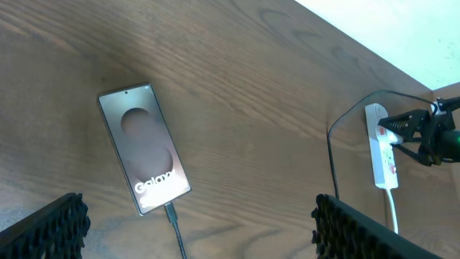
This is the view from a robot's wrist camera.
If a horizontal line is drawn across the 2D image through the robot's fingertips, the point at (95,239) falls below it.
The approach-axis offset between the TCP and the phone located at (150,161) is 21.0cm.
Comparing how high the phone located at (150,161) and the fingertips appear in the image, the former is higher.
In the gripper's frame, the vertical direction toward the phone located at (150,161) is down.
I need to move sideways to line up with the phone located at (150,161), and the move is 7.4cm left.
